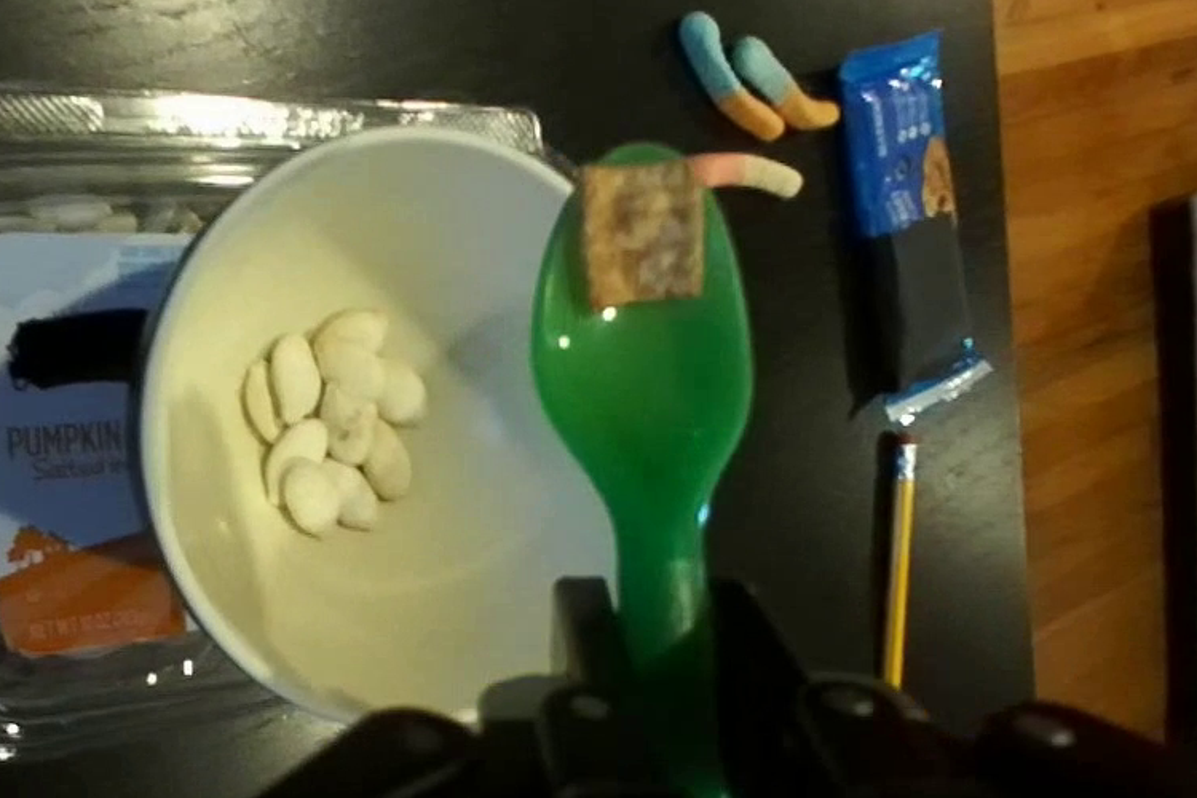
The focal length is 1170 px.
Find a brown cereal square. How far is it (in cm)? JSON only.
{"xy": [642, 233], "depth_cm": 16.1}
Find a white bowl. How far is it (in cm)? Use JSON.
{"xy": [441, 613], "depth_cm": 26.8}
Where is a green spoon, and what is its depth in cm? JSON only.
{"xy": [637, 382], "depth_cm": 16.0}
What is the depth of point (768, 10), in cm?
41.5
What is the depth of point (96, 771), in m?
0.331
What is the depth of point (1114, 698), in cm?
185.9
